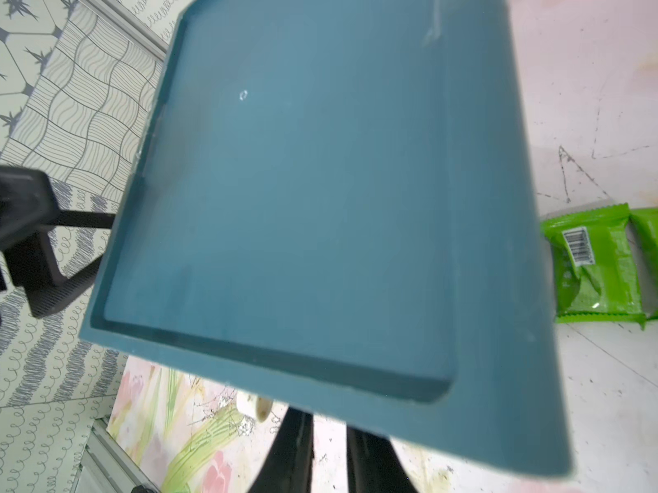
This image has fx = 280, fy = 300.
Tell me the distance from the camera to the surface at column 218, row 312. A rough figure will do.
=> Close to 0.09 meters.
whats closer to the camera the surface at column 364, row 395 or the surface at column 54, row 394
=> The surface at column 364, row 395, it seems.
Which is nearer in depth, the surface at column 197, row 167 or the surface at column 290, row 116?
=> The closer one is the surface at column 290, row 116.
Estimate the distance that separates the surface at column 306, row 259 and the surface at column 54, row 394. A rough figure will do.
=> ~0.69 meters
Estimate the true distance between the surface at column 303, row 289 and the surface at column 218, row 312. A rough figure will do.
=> Just about 0.03 meters.
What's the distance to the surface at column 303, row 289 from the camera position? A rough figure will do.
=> The camera is 0.07 meters from the surface at column 303, row 289.
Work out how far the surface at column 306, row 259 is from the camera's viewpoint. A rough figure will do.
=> It's about 0.07 meters away.
